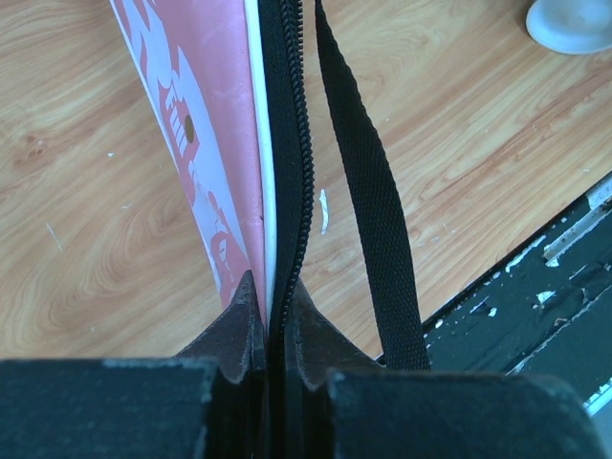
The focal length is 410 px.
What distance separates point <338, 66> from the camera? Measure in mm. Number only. 310
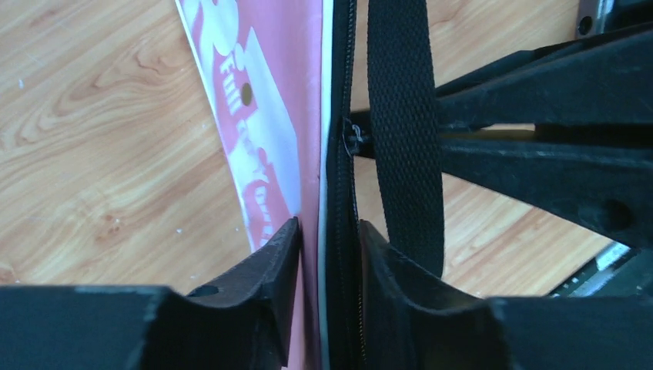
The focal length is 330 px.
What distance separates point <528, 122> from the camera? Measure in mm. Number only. 81
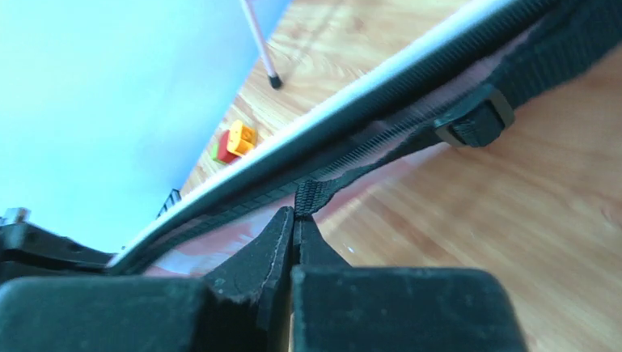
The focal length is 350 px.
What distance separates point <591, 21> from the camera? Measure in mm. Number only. 103
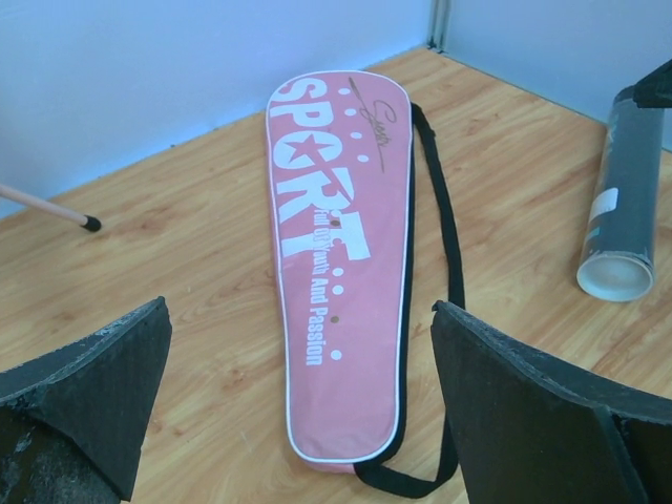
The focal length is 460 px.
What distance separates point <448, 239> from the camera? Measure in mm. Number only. 575
